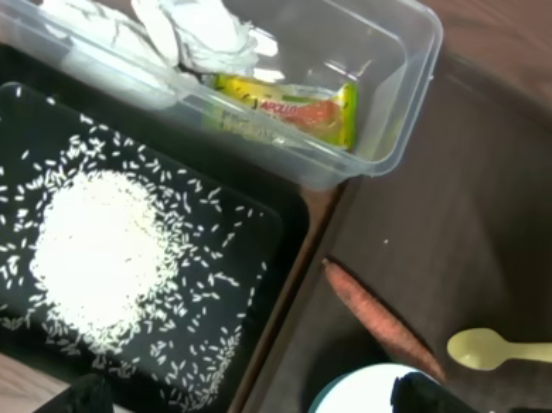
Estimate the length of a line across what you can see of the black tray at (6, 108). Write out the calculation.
Actual size: about 20.1 cm
Opposite edges: (17, 358), (129, 106)
Size in the image = sqrt((129 - 17)^2 + (358 - 106)^2) = 276 px
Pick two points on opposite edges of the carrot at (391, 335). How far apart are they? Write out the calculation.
Actual size: about 11.8 cm
Opposite edges: (324, 268), (433, 377)
Size in the image = sqrt((433 - 324)^2 + (377 - 268)^2) = 154 px
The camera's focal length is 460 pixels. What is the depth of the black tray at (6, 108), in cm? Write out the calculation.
Depth = focal length * actual size / size in the image = 460 * 20.1 / 276 = 33.5 cm
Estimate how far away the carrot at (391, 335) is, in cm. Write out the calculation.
Depth = focal length * actual size / size in the image = 460 * 11.8 / 154 = 35.2 cm
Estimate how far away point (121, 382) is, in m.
0.334
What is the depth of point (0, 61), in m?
0.330
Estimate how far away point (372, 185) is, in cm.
39.8
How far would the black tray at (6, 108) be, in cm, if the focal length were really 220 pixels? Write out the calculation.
Depth = focal length * actual size / size in the image = 220 * 20.1 / 276 = 16.0 cm
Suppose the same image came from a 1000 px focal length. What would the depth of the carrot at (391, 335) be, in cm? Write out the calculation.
Depth = focal length * actual size / size in the image = 1000 * 11.8 / 154 = 76.6 cm
